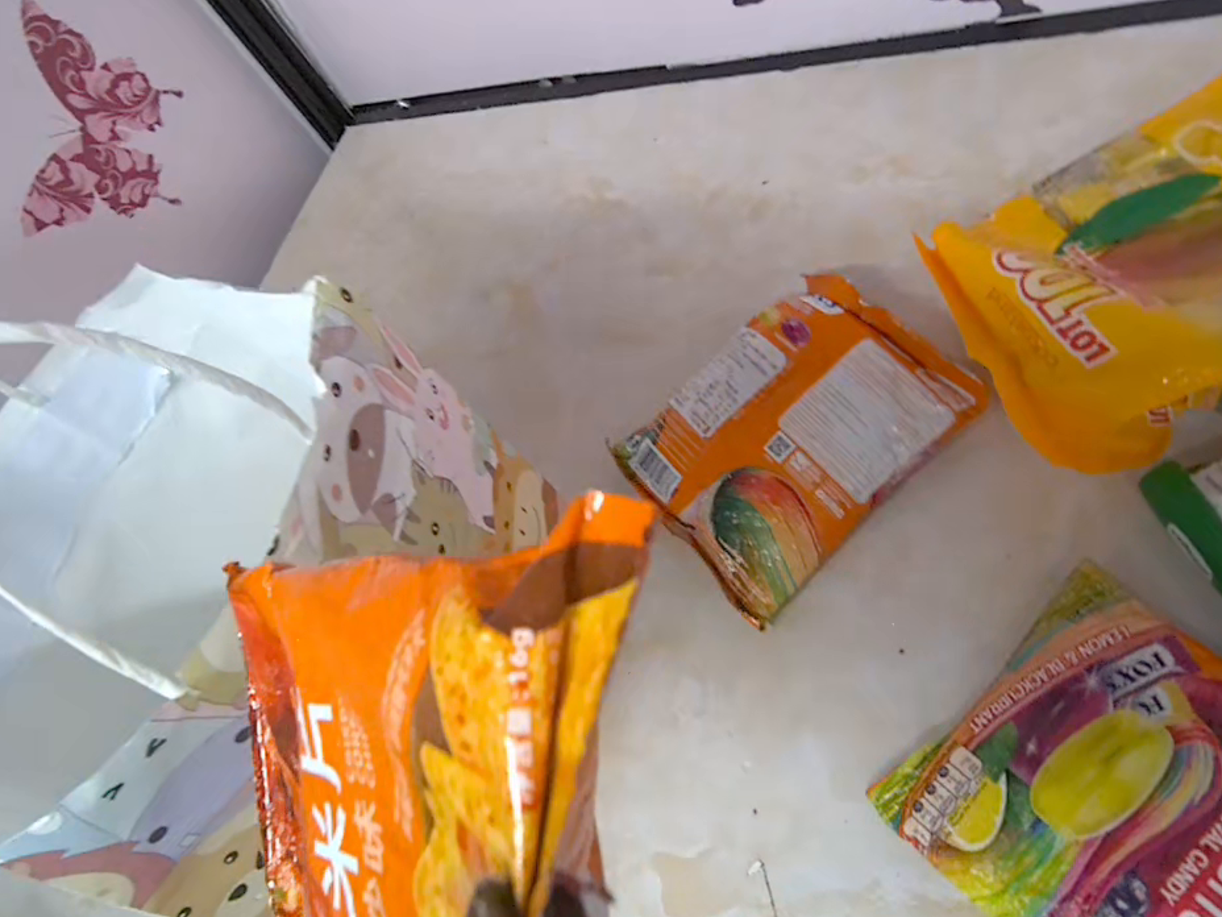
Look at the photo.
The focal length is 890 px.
**If I tell you to grab whichever is farther right in the image, which do you take, the orange snack packet seen at (x=827, y=398) or the orange corn-chip packet seen at (x=423, y=672)?**
The orange snack packet.

**Suppose the orange snack packet seen at (x=827, y=398) is rotated so it points at the orange corn-chip packet seen at (x=423, y=672). Does it then point left or right in the camera's view?**
Left.

**If a waterline drawn on the image rose steadily from its bottom edge, which of the orange corn-chip packet seen at (x=423, y=672) or the orange snack packet seen at (x=827, y=398) would it reach first?**
The orange corn-chip packet.

